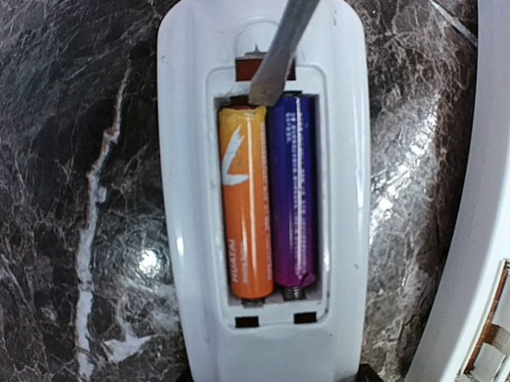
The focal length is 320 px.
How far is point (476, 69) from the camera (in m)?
0.083
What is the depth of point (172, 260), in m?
0.072
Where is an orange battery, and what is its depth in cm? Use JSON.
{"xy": [243, 139], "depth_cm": 6.5}
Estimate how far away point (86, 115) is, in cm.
7.8
